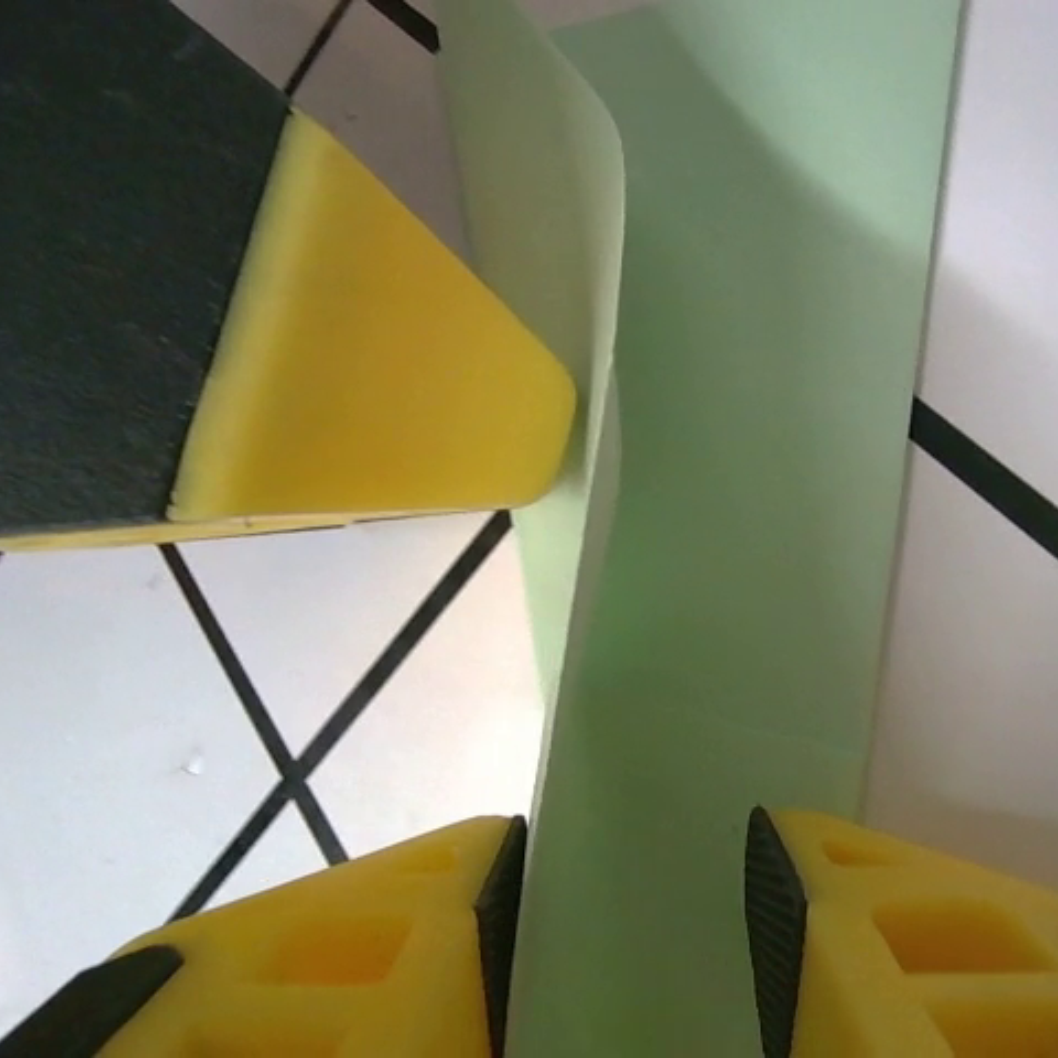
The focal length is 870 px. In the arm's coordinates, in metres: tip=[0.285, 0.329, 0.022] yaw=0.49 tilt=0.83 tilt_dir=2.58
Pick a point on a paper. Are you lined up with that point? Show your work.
Paper: at (713, 651)
Going straight down, the gripper lands at: (684, 848)
Offset right in the picture ≈ 0.004 m
Offset up in the picture ≈ 0.023 m
Picture right, in the arm's axes = (cos(yaw), sin(yaw)) = (cos(0.49), sin(0.49)) = (0.882, 0.471)
Picture up, in the arm's axes = (-sin(yaw), cos(yaw)) = (-0.471, 0.882)
Move = offset right · picture right + offset up · picture up = 0.004 · (0.882, 0.471) + 0.023 · (-0.471, 0.882) = (-0.007, 0.022) m
New position = tip + move = (0.285, 0.329) + (-0.007, 0.022) = (0.278, 0.351) m
Distance to move = √((-0.007)² + 0.022²) = 0.023 m
Lined up (within 0.02 m)? 0.023 ≥ 0.02, so no
